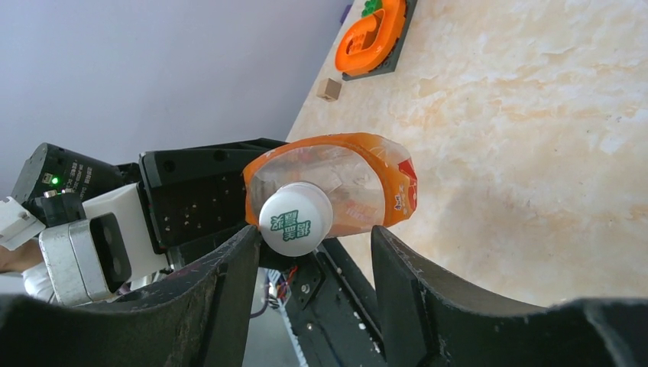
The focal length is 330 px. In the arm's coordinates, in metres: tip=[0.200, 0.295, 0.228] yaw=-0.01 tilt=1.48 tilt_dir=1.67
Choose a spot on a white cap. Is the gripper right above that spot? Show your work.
White cap: at (296, 217)
Spot straight below the gripper: (315, 231)
Gap right in the image ≈ 0.003 m
Gap up in the image ≈ 0.002 m
Image right, in the arm's axes = (cos(yaw), sin(yaw)) = (cos(-0.01), sin(-0.01)) = (1.000, -0.010)
Image up, in the arm's axes = (-sin(yaw), cos(yaw)) = (0.010, 1.000)
Move = gap right × image right + gap up × image up = 0.003 × (1.000, -0.010) + 0.002 × (0.010, 1.000) = (0.003, 0.002) m
New position = tip + move = (0.200, 0.295) + (0.003, 0.002) = (0.203, 0.297) m
Distance to move = √(0.003² + 0.002²) = 0.004 m
Lined up (within 0.02 m)? 0.004 < 0.02, so yes
